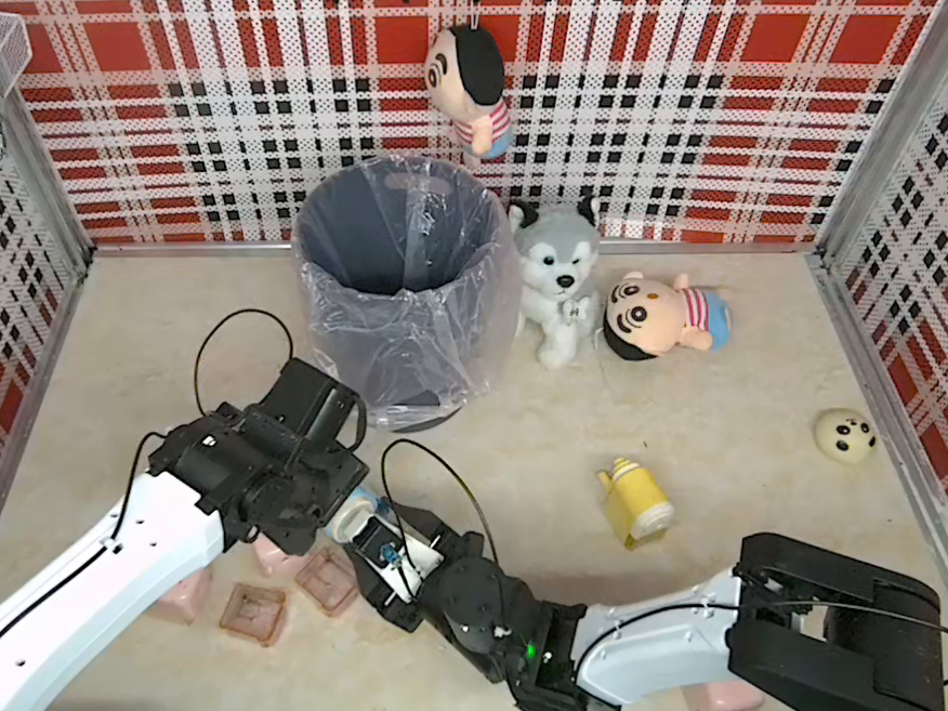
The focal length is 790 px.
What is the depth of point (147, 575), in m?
0.489
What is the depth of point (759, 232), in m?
1.267
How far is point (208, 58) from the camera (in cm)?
102.8
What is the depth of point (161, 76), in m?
1.047
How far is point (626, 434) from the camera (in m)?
1.027
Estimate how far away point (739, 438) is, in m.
1.026
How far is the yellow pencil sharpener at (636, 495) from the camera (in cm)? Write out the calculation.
Physical size: about 8.9 cm
Endpoints: (623, 456), (648, 534)
Apparent size = sqrt((648 - 623)^2 + (534 - 456)^2) = 82 px
Depth = focal length * physical size / apparent size = 790 * 8.9 / 82 = 85.7 cm
